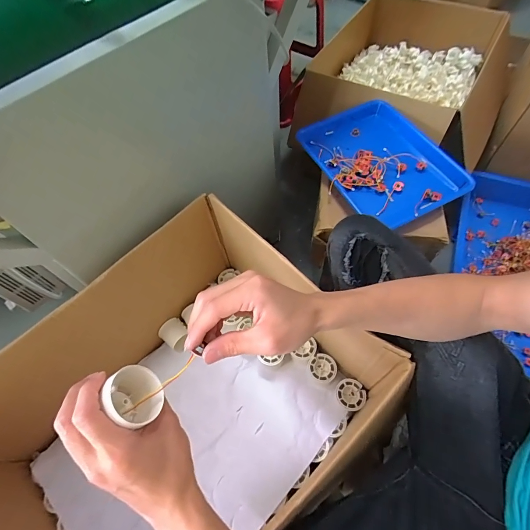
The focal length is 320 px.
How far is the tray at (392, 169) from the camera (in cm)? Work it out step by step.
Endpoints: (296, 134), (474, 184)
Real span ≈ 41.4 cm
Apparent span = √((474 - 296)² + (184 - 134)²) = 185 px
Depth = focal length × real span / apparent span = 320 × 41.4 / 185 = 71.6 cm
